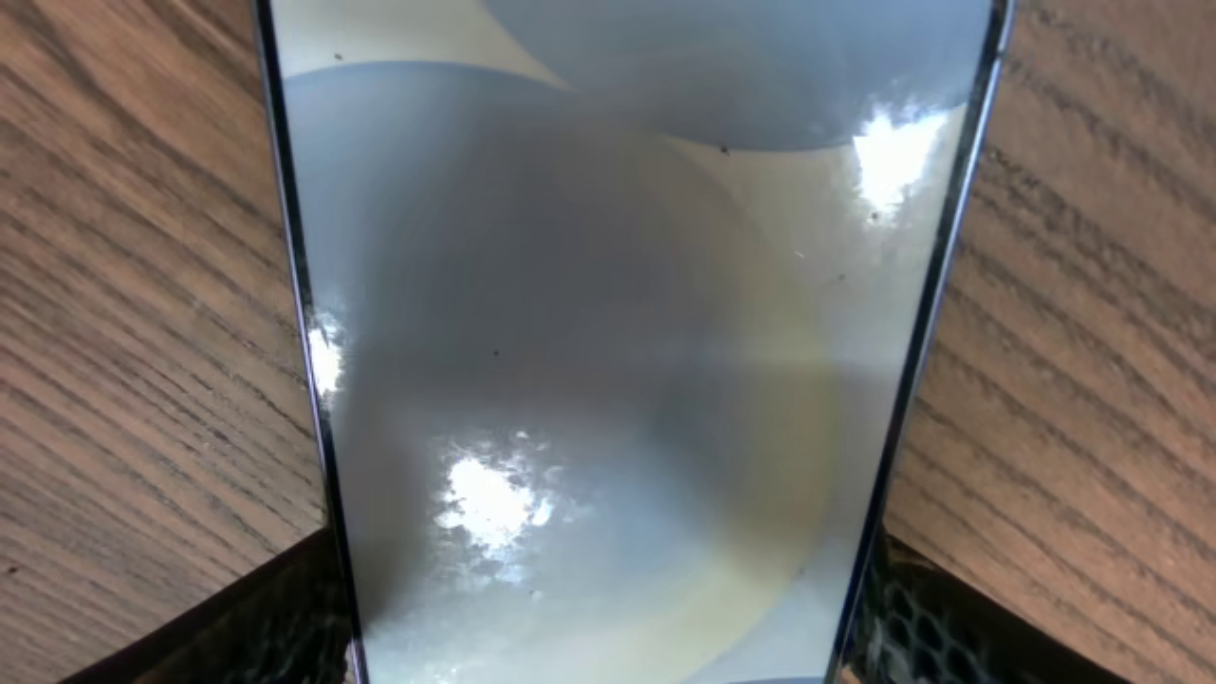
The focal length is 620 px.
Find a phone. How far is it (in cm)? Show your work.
Pixel: (608, 380)
Edges: (310, 341), (928, 341)
Span in the image = 928 - 310 = 618 px
True span ~ 7.5 cm
Distance from the camera = focal length * true span / span in the image = 620 * 7.5 / 618 = 7.5 cm
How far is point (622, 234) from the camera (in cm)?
7.0
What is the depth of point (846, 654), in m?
0.10
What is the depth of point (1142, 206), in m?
0.08
